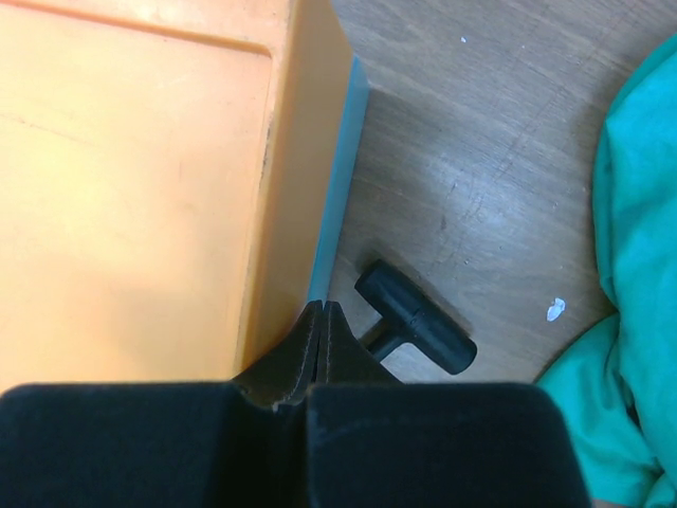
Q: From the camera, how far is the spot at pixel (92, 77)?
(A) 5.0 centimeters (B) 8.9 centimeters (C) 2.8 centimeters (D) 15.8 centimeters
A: B
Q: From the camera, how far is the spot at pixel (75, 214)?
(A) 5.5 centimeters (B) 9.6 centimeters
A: B
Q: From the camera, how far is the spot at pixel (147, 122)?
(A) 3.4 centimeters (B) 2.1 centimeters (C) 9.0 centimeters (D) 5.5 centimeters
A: C
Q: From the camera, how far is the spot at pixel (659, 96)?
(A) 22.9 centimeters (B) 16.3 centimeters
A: B
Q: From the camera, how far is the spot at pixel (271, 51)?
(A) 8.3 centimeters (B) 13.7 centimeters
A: A
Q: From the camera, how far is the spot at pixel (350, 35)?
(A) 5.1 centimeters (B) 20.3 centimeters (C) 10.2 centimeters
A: B
